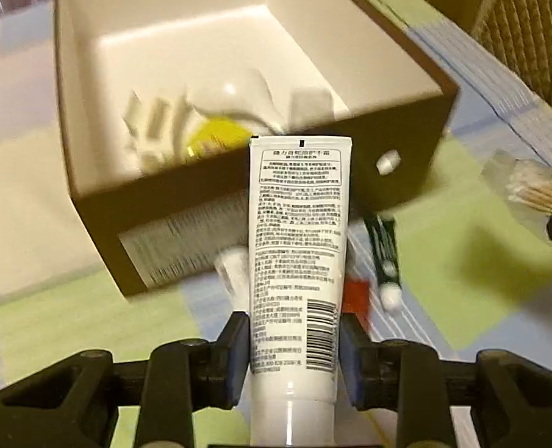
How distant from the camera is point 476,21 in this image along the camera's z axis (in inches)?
41.09

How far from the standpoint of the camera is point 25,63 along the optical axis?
46.5 centimetres

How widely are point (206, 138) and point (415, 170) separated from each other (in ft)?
0.56

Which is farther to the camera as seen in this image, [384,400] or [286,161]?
[286,161]

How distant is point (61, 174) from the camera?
0.37m

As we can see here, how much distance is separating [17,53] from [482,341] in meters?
0.59

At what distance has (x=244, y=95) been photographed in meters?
0.40

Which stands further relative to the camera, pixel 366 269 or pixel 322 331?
pixel 366 269

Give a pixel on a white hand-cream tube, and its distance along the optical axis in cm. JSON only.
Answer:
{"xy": [295, 250], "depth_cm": 13.7}

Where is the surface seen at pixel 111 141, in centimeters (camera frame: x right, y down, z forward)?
(-15.1, -7.4, 39.3)

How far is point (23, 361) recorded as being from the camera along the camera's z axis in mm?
277

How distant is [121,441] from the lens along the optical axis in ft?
0.81

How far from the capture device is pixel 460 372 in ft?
0.29

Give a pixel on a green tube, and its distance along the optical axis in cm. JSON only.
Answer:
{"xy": [385, 261], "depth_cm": 33.1}

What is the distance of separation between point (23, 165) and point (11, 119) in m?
0.08

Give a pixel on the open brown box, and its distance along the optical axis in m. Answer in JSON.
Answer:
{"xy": [162, 53], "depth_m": 0.476}

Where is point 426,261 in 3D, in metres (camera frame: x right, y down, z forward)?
(0.117, 0.029, 0.342)

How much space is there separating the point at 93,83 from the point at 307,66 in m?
0.23

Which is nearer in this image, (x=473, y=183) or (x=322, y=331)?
(x=322, y=331)

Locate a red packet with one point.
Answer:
[355, 297]

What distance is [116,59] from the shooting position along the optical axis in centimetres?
46.7
